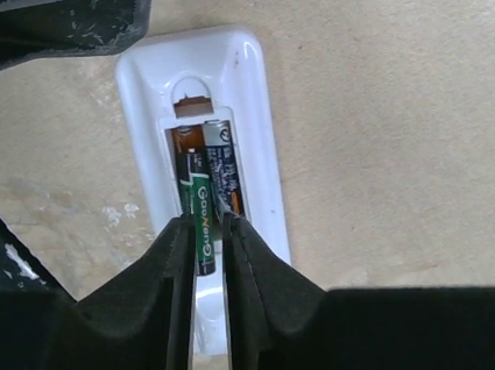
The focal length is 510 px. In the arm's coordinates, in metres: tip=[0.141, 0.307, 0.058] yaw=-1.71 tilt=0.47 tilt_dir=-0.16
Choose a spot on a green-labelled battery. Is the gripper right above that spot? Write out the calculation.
Green-labelled battery: at (191, 164)
Where the gripper would land: (210, 177)
Offset right in the picture ≈ -0.007 m
Offset up in the picture ≈ 0.004 m
Picture right, in the arm's axes = (cos(yaw), sin(yaw)) = (cos(-1.71), sin(-1.71)) = (-0.139, -0.990)
Picture up, in the arm's axes = (-sin(yaw), cos(yaw)) = (0.990, -0.139)
Move = offset right × picture right + offset up × picture up = -0.007 × (-0.139, -0.990) + 0.004 × (0.990, -0.139) = (0.005, 0.006) m
New position = tip + move = (0.141, 0.307) + (0.005, 0.006) = (0.146, 0.313) m
Length of the move = √(0.005² + 0.006²) = 0.008 m
Lined up (within 0.02 m)? 0.008 < 0.02, so yes
